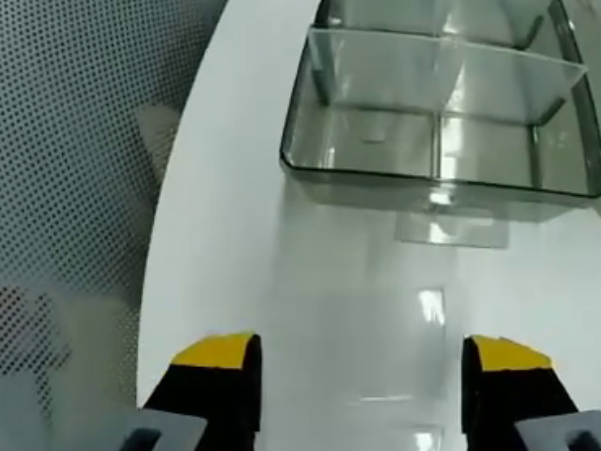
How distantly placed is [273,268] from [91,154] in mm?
118

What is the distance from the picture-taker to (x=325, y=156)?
0.15m

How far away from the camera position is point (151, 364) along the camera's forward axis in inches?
5.99

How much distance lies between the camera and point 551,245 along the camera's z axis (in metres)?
0.12

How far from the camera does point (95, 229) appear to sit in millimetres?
164

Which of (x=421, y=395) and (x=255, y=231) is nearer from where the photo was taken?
(x=421, y=395)

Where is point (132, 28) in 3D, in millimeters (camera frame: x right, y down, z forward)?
(-110, -114, 168)

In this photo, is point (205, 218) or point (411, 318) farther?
point (205, 218)

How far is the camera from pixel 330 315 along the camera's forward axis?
0.14 metres

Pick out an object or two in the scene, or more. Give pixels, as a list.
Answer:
- mesh chair [21,115]

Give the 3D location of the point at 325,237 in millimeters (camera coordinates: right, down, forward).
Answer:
(11, 5, 147)

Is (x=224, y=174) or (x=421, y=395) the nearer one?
(x=421, y=395)

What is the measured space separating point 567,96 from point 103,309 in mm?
256

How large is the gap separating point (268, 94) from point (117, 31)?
10.7cm

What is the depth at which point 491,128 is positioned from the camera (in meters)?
0.14

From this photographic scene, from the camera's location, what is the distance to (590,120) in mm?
92

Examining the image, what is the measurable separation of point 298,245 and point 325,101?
6.8 cm

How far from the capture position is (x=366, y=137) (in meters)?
0.15
